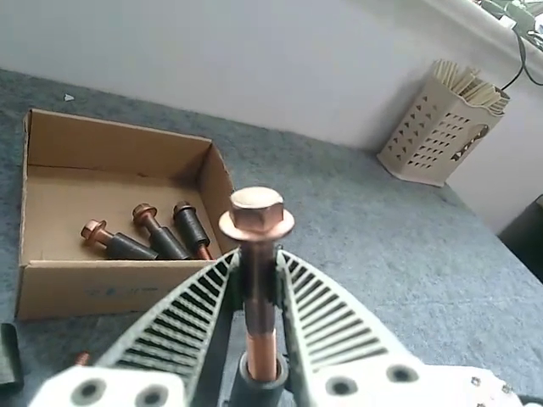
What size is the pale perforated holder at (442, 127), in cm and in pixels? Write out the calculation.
Physical size: about 15.6 cm
Edge pixels: (409, 181), (464, 100)
Apparent size = sqrt((464 - 409)^2 + (181 - 100)^2) = 98 px
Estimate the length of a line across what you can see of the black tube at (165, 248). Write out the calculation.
Physical size: about 1.7 cm
Edge pixels: (159, 254), (176, 239)
Apparent size = sqrt((176 - 159)^2 + (254 - 239)^2) = 23 px
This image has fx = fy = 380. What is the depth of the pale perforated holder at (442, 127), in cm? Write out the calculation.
Distance from the camera = focal length * physical size / apparent size = 380 * 15.6 / 98 = 60.5 cm
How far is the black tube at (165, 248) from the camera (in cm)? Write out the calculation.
Distance from the camera = focal length * physical size / apparent size = 380 * 1.7 / 23 = 28.1 cm
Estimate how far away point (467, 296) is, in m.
0.466
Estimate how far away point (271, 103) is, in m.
0.538
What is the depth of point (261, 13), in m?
0.445
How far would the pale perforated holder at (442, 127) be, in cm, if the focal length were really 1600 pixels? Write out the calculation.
Distance from the camera = focal length * physical size / apparent size = 1600 * 15.6 / 98 = 254.7 cm
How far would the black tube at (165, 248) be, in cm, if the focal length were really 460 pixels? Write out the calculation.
Distance from the camera = focal length * physical size / apparent size = 460 * 1.7 / 23 = 34.0 cm
